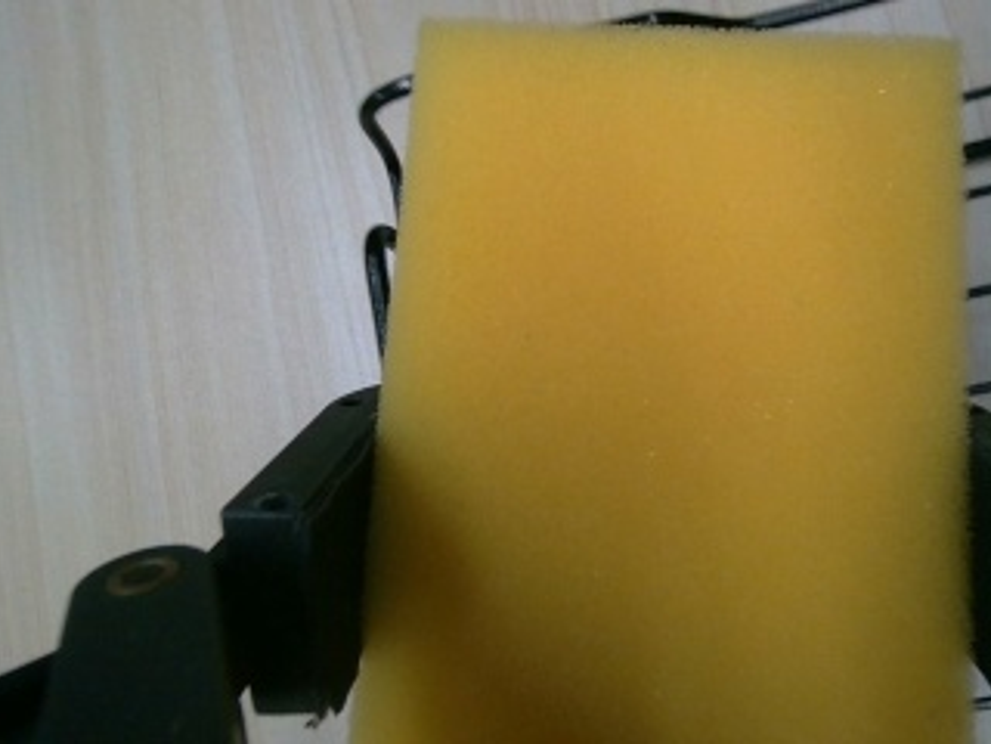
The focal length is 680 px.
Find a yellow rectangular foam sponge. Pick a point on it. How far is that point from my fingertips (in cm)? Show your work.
Where the fingertips would meet: at (634, 410), depth ≈ 11.2 cm
Yellow rectangular foam sponge: at (667, 537), depth ≈ 7.2 cm
Ahead = object depth - fingertip depth = 7.2 - 11.2 = -4.0 cm
Right of the fingertips ≈ 0.0 cm
Down from the fingertips ≈ 1.1 cm
Straight-line distance = √(ahead² + right² + down²) = √((-4.0)² + 0.0² + 1.1²) = 4.1 cm
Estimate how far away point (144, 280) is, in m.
0.189
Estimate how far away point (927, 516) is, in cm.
7.3
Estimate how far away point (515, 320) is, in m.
0.075
